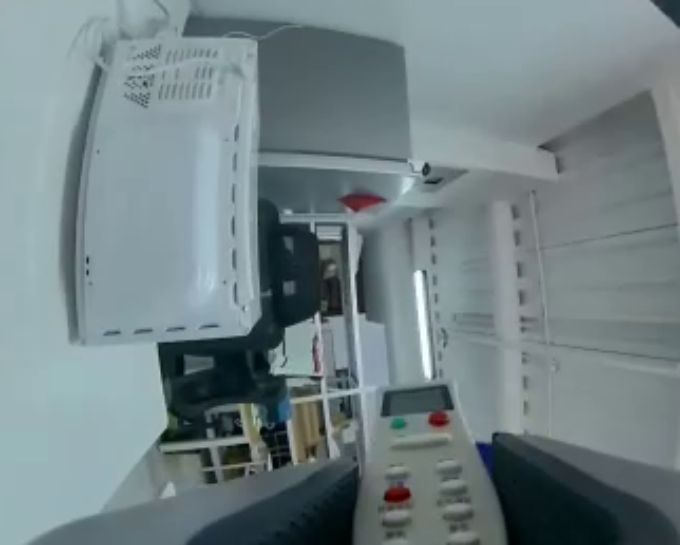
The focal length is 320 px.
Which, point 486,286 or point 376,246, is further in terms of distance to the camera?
point 376,246

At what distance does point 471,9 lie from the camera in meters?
0.847

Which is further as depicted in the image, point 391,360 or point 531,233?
point 391,360

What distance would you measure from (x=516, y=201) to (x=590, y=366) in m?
1.471

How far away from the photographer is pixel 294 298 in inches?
45.40

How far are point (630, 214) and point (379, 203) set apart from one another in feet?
4.936

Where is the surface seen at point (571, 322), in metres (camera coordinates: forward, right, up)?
(1.833, 1.608, -0.349)

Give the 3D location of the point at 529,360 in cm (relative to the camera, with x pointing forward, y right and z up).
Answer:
(229.3, 156.2, -74.9)

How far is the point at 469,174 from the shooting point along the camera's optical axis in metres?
1.835

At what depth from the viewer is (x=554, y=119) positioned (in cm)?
145.5

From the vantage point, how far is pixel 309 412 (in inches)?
138.80

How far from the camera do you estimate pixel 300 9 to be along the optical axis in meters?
0.918

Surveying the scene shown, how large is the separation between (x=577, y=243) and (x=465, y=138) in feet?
3.484

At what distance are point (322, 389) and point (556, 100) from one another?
3510 mm

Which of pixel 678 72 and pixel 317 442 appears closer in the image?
pixel 678 72

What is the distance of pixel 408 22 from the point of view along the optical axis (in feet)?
3.125

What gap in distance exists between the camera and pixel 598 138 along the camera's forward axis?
1.507 metres

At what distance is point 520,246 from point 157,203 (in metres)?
2.594

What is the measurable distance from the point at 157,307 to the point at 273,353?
3.940ft

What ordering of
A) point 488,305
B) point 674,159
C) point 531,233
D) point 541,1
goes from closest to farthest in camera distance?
point 541,1, point 674,159, point 531,233, point 488,305

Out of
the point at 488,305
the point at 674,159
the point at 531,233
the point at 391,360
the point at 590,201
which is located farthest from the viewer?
the point at 391,360

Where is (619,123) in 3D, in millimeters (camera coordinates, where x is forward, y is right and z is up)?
(1335, 1601, 943)

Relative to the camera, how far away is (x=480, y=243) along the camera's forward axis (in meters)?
2.929
